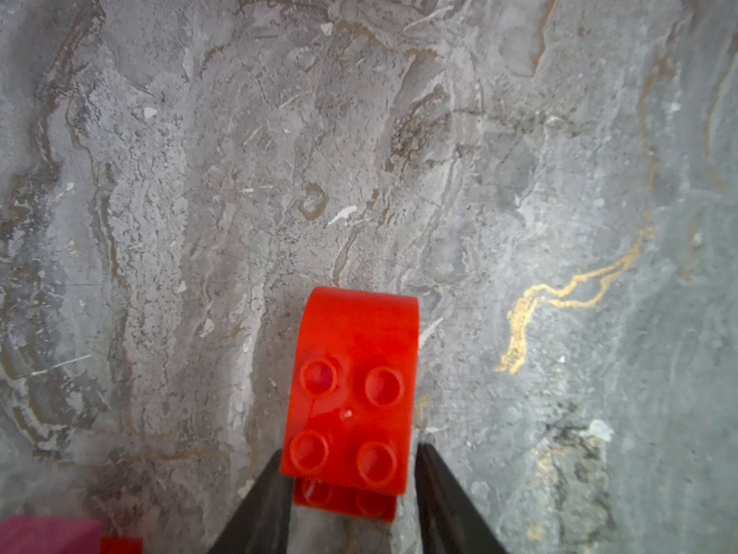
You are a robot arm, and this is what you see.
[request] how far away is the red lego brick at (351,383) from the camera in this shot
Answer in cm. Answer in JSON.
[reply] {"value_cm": 7.5}
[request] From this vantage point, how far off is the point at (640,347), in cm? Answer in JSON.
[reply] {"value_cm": 11.3}
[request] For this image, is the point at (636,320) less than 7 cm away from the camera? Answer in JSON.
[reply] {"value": false}
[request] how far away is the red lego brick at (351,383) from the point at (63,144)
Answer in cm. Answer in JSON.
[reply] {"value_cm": 16.5}
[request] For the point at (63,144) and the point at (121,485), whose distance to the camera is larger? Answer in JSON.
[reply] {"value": "point at (63,144)"}
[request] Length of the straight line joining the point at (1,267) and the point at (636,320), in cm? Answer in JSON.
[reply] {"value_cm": 25.3}
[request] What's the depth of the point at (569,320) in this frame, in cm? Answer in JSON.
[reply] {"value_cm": 11.5}
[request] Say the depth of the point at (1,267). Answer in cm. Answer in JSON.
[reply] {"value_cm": 12.5}
